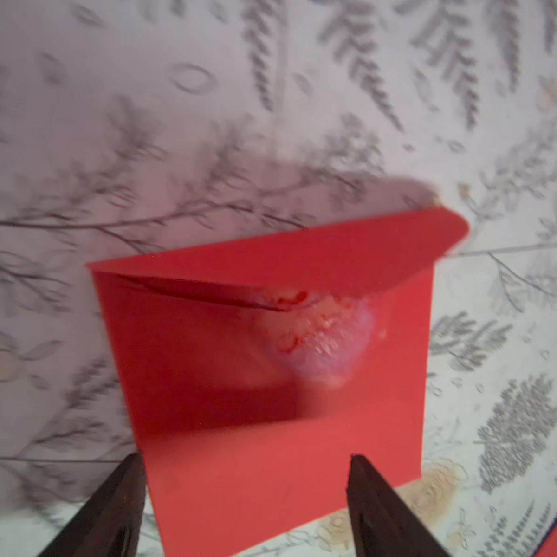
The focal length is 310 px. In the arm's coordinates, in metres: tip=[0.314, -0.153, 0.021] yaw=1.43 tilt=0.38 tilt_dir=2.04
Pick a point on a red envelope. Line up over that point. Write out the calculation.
Red envelope: at (269, 335)
Going straight down, the gripper lands at: (246, 447)
Error right in the image ~ 0.007 m
Error up in the image ~ 0.036 m
Image right, in the arm's axes = (cos(yaw), sin(yaw)) = (cos(1.43), sin(1.43)) = (0.140, 0.990)
Image up, in the arm's axes = (-sin(yaw), cos(yaw)) = (-0.990, 0.140)
Move = error right * image right + error up * image up = 0.007 * (0.140, 0.990) + 0.036 * (-0.990, 0.140) = (-0.035, 0.012) m
Target = tip + move = (0.314, -0.153) + (-0.035, 0.012) = (0.279, -0.141) m
Length of the move = sqrt((-0.035)**2 + 0.012**2) = 0.037 m
Lined up to begin with (within 0.02 m)? 0.037 >= 0.02, so no
